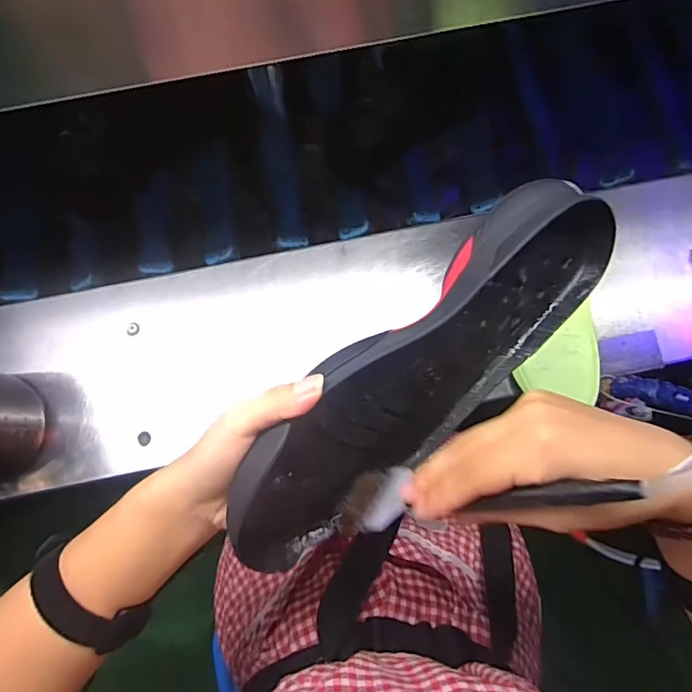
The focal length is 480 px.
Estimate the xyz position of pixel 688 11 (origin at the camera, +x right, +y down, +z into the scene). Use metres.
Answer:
(0.501, -0.489, 0.711)

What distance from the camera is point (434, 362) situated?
1.028 feet

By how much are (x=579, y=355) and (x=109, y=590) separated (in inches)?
20.53

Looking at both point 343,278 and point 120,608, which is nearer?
point 120,608

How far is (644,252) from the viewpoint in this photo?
2.039ft

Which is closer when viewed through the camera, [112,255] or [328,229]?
[112,255]

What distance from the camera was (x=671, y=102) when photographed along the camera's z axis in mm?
755

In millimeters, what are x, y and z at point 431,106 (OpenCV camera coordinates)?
(129, -357, 723)

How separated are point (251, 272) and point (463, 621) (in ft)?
1.483

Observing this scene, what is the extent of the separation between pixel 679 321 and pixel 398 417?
0.490 meters

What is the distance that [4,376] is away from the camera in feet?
1.897

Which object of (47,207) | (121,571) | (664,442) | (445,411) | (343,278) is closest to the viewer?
(664,442)

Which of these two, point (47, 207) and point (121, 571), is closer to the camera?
point (121, 571)

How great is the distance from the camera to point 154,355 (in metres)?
0.616

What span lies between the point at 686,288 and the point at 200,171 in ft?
2.245

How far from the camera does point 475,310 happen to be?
0.311 meters

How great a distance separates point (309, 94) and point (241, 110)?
0.370ft

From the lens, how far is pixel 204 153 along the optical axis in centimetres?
70.9

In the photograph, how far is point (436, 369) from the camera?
0.317m

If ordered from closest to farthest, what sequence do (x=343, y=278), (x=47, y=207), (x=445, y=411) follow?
(x=445, y=411) < (x=343, y=278) < (x=47, y=207)

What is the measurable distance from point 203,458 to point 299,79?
2.188 ft

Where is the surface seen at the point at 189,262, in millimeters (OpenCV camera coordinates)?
(-228, -122, 705)

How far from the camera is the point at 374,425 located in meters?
0.318
